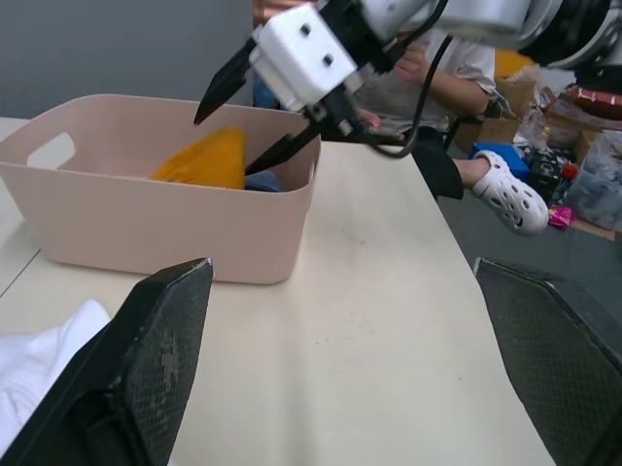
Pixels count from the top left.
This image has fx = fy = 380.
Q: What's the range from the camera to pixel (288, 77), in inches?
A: 8.1
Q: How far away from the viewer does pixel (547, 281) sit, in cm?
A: 7.4
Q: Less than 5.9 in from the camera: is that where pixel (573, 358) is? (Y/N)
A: Y
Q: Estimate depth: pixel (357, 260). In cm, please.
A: 35.6
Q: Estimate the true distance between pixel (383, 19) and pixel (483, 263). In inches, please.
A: 8.4
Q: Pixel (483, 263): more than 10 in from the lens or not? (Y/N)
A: N
